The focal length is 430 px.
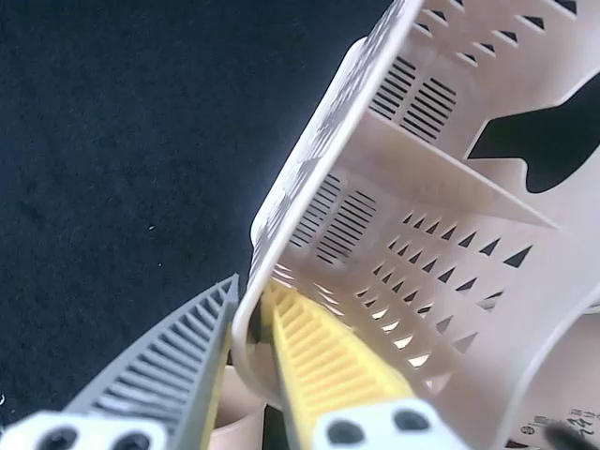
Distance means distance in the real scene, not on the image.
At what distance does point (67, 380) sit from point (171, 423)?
25.1 cm

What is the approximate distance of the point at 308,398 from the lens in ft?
0.276

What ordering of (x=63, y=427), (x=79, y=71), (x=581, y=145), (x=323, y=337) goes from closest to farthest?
(x=63, y=427) < (x=323, y=337) < (x=581, y=145) < (x=79, y=71)

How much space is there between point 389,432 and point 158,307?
0.226 meters

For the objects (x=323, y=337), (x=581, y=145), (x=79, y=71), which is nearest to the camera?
(x=323, y=337)

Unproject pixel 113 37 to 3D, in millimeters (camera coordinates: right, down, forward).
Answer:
(-114, -117, 278)

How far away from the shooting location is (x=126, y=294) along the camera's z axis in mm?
277

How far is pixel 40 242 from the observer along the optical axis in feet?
0.938

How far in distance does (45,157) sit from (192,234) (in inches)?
4.49

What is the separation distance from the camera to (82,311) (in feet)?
0.923

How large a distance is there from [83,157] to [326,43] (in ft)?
0.565

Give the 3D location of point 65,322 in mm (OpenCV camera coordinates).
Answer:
(-148, 69, 283)

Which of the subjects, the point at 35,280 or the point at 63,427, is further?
the point at 35,280

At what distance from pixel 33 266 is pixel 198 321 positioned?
236 millimetres

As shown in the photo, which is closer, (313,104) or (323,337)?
(323,337)

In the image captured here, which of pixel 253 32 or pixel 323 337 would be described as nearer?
pixel 323 337

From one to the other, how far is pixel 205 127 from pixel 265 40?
0.212 ft

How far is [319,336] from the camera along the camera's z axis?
10.1 centimetres

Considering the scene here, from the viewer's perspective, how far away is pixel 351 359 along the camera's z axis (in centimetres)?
9.2

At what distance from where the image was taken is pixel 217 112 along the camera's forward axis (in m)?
0.269

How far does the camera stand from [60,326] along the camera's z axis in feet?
0.930

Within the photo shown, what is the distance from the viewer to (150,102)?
10.81 inches

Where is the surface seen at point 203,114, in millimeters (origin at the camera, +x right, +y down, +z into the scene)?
(-54, -66, 270)
